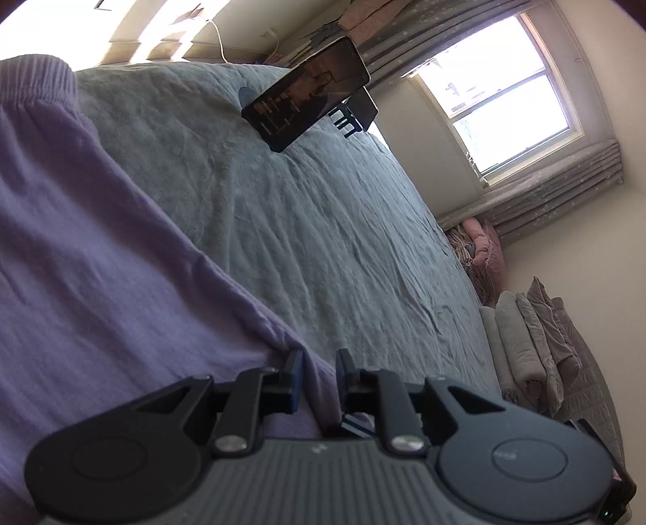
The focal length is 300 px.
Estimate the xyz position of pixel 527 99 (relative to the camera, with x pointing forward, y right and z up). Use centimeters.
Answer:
(187.2, 192.7, 169.8)

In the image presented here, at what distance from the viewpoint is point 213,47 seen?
46.44 inches

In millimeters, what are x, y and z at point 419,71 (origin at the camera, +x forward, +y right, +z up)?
(1888, 814, 1711)

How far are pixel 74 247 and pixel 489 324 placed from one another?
174.7 centimetres

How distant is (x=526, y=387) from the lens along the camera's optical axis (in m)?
1.146

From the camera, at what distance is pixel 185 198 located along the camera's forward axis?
0.526 ft

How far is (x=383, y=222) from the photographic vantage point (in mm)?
552

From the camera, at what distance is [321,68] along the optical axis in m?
0.286

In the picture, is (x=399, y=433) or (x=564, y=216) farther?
(x=564, y=216)

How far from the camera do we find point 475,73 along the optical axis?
1848mm

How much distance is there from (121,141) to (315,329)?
7.43 inches

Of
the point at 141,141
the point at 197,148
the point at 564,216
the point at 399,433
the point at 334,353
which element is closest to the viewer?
the point at 399,433

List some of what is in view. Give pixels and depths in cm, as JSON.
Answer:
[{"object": "grey bedspread", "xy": [323, 226], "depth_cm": 32.9}, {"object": "lilac garment", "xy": [100, 250], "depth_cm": 8.9}]

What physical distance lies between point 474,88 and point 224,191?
2774mm

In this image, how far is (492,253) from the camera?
2098 millimetres

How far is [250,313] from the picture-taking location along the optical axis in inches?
5.35

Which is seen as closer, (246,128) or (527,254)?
(246,128)

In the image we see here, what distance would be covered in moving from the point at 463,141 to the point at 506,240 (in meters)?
1.073
